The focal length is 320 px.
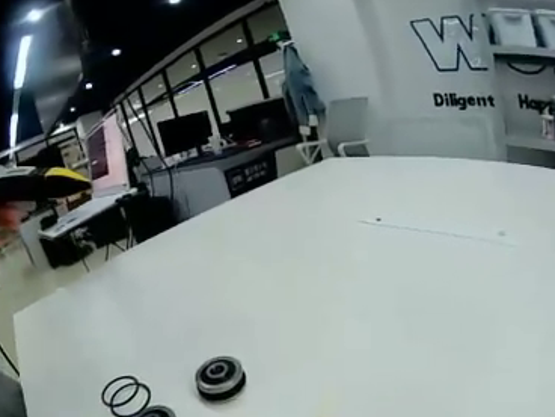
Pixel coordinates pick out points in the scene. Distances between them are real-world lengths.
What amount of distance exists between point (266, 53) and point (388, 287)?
389.2cm

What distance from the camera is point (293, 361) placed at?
26.1cm

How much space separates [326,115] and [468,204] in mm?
2152

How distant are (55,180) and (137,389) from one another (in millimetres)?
219

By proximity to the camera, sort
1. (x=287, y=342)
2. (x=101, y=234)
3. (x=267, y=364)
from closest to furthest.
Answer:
1. (x=267, y=364)
2. (x=287, y=342)
3. (x=101, y=234)

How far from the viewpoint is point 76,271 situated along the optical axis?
2.948m

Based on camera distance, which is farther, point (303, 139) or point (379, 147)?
point (303, 139)

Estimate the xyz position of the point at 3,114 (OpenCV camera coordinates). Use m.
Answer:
(-4.044, -1.776, 3.471)

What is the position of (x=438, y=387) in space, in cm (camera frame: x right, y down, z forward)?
(13.2, 12.7, 19.7)

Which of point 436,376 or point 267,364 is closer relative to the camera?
point 436,376

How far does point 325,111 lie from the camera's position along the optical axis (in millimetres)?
2591

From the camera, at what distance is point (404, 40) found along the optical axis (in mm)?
2168

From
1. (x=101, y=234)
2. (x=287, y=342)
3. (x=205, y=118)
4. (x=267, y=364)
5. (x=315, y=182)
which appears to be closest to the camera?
(x=267, y=364)

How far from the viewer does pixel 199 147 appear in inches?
116.04

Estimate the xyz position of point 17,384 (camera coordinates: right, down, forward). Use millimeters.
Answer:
(-336, 217, 264)

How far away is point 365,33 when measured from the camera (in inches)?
87.41

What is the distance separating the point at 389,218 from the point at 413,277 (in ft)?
0.668

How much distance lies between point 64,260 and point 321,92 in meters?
3.506

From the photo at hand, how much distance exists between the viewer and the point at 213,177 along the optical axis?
2346 millimetres

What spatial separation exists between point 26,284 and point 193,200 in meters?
2.457

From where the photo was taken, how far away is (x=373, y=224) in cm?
53.5

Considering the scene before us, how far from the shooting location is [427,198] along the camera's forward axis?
60.9cm

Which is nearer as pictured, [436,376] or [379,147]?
[436,376]
